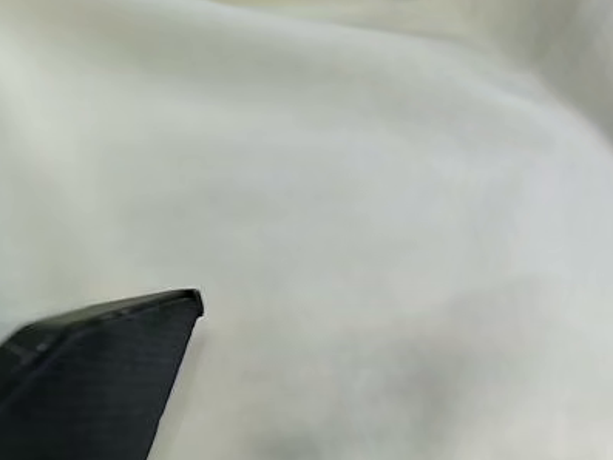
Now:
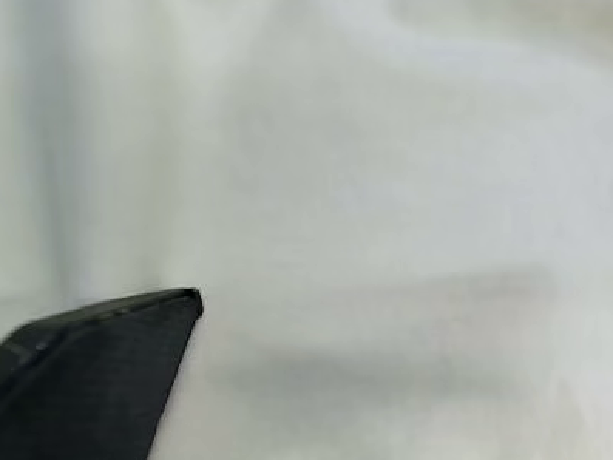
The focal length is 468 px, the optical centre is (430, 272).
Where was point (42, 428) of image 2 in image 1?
on the gripper
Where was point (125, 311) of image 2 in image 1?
on the gripper
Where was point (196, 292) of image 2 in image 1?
on the gripper
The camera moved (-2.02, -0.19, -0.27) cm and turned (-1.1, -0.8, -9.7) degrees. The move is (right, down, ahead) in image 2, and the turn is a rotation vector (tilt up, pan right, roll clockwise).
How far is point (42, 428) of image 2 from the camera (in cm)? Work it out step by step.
In image 1: it moves with the camera, so can't triangulate
Depth ~ 5.7 cm
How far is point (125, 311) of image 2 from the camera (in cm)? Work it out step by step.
In image 1: it moves with the camera, so can't triangulate
Depth ~ 7.9 cm
